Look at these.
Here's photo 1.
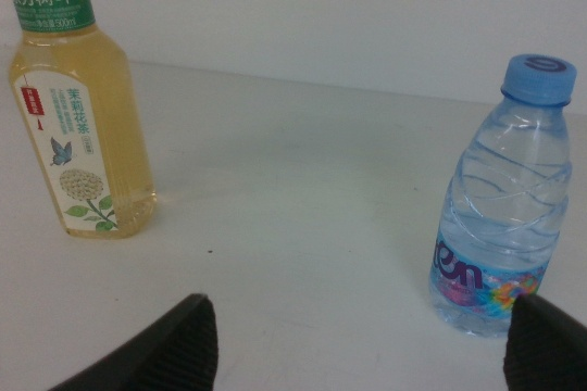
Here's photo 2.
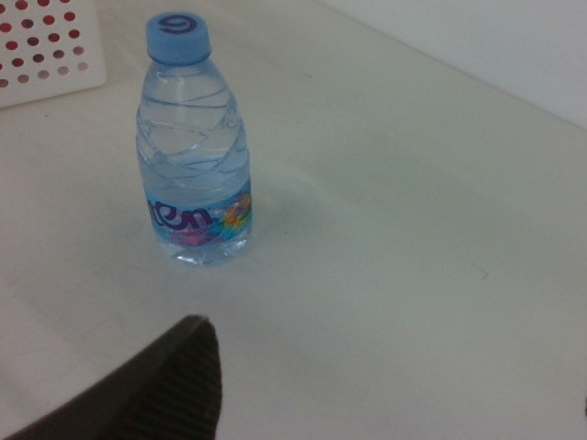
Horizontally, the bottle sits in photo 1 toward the right.
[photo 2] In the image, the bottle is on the left.
